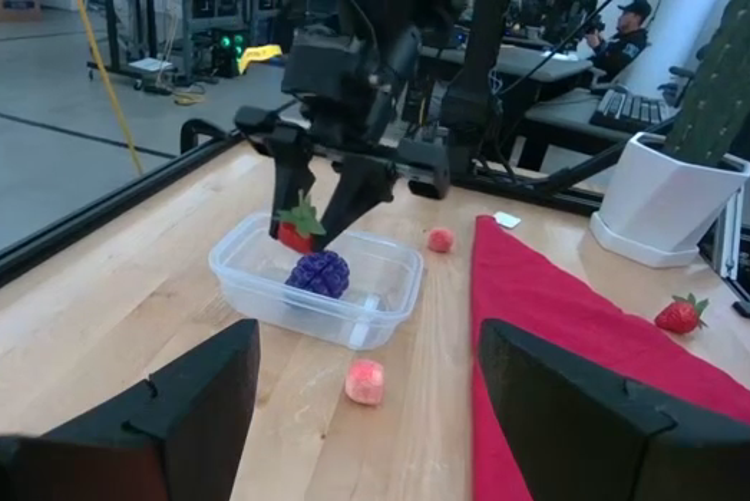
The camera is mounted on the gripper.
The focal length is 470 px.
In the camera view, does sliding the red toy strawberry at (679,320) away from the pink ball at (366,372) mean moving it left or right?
right
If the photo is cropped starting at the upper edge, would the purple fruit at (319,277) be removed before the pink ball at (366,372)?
yes
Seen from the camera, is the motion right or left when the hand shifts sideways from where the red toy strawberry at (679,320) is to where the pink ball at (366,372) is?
left
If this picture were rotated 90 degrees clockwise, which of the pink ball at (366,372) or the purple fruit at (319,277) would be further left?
the pink ball
